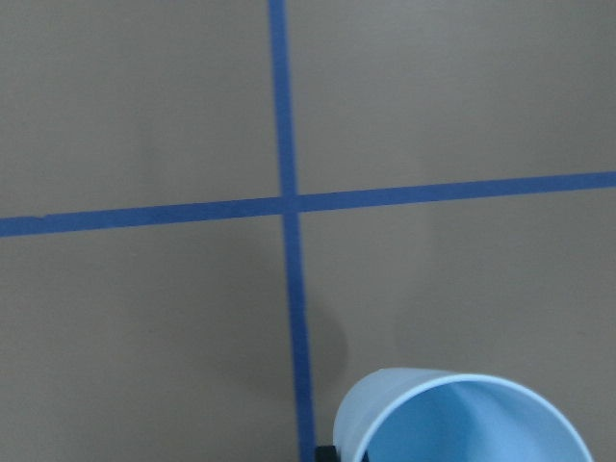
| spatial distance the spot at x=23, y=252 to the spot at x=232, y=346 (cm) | 12.2 |
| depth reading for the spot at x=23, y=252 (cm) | 23.8 |
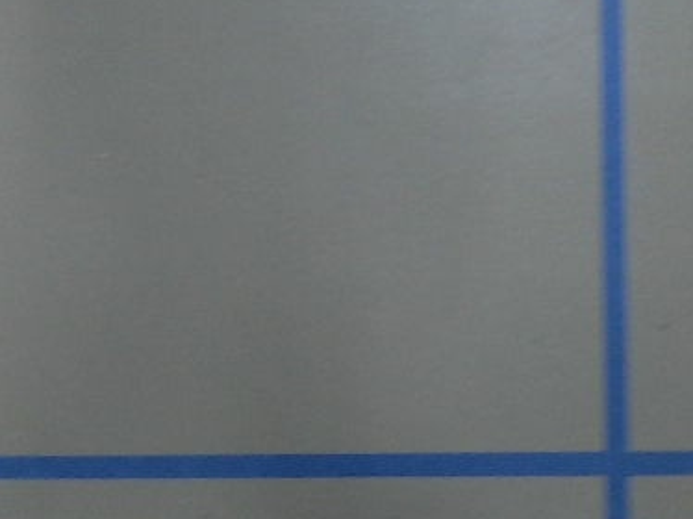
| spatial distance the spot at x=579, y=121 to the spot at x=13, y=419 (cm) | 28.8 |
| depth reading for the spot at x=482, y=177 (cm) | 38.6 |
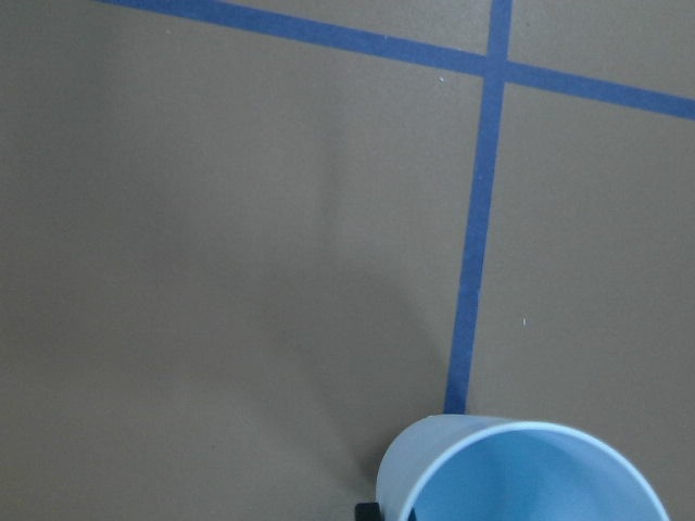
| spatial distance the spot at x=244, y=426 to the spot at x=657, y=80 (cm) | 24.9 |
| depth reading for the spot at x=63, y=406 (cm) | 19.9 |
